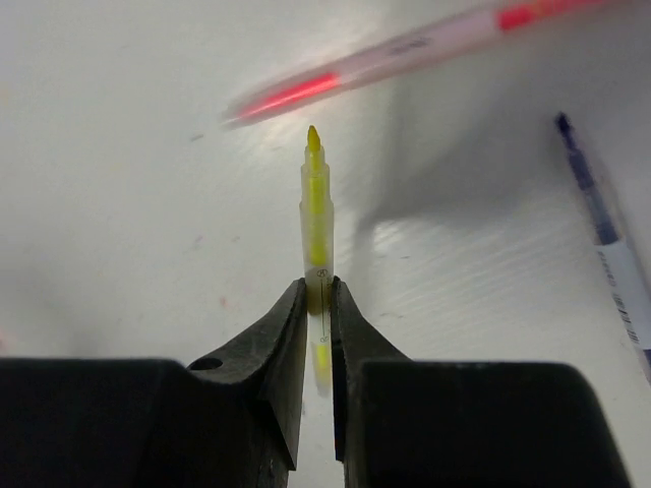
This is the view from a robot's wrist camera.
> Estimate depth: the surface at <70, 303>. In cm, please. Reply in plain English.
The depth is 29cm.
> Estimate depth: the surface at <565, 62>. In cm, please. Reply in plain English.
The depth is 11cm.
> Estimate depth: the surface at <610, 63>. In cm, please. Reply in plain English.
The depth is 11cm.
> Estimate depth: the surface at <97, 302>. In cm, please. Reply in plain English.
The depth is 27cm.
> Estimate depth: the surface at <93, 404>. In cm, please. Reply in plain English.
The depth is 3cm.
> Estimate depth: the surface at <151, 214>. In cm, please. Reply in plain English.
The depth is 21cm.
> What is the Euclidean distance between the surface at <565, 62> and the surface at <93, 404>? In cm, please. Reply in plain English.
Somewhere around 14cm.
